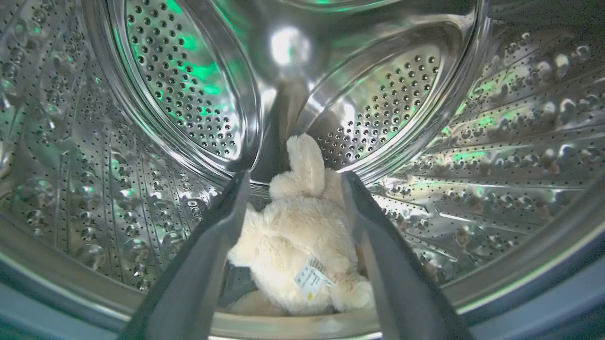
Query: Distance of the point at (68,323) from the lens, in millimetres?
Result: That's 122 millimetres.
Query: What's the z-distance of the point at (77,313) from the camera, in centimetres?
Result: The point at (77,313) sits about 12.8 centimetres away.
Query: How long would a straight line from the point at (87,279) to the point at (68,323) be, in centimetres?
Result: It's about 2.5 centimetres.
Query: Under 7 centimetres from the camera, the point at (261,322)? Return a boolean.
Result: false
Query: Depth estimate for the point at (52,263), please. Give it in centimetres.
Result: Around 12.9 centimetres.
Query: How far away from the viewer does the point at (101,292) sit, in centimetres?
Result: Roughly 14.2 centimetres from the viewpoint.
